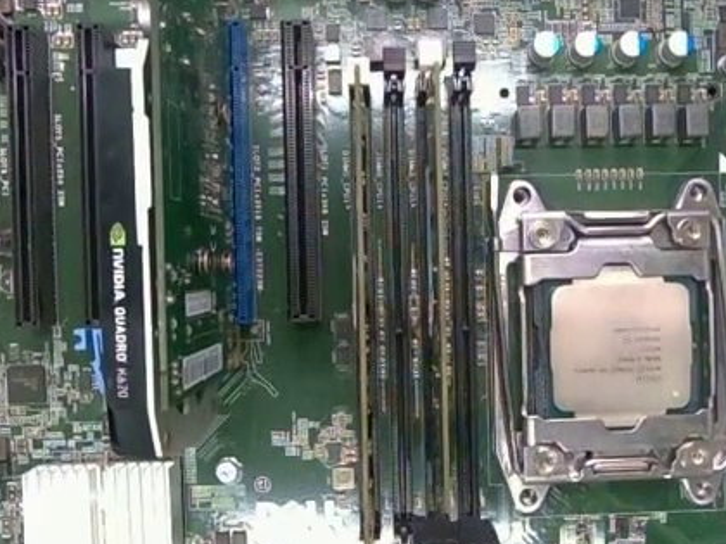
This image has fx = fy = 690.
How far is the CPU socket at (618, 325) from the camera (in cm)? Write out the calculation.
Physical span ≈ 8.2 cm
Endpoints: (618, 213), (618, 479)
Apparent span = 479 - 213 = 266 px
Depth = focal length × physical span / apparent span = 690 × 8.2 / 266 = 21.3 cm
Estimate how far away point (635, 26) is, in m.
0.214
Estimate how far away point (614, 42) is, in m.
0.214
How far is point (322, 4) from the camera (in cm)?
21.1
